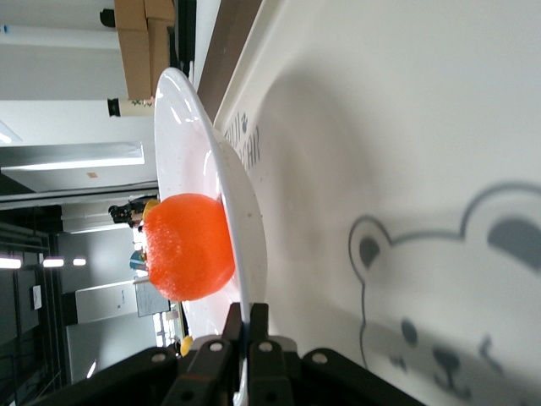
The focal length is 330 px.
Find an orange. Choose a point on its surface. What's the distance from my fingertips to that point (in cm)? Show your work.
Where the fingertips would meet: at (251, 323), depth: about 16.4 cm
Orange: at (188, 245), depth: about 18.4 cm
Forward = object depth - fingertip depth = 18.4 - 16.4 = 2.0 cm
Right of the fingertips: about -3.7 cm
Down from the fingertips: about -3.7 cm
Distance = sqrt(forward^2 + right^2 + down^2) = sqrt(2.0^2 + (-3.7)^2 + (-3.7)^2) = 5.6 cm
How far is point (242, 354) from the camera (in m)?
0.137
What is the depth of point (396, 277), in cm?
13.5
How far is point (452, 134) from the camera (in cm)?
10.4
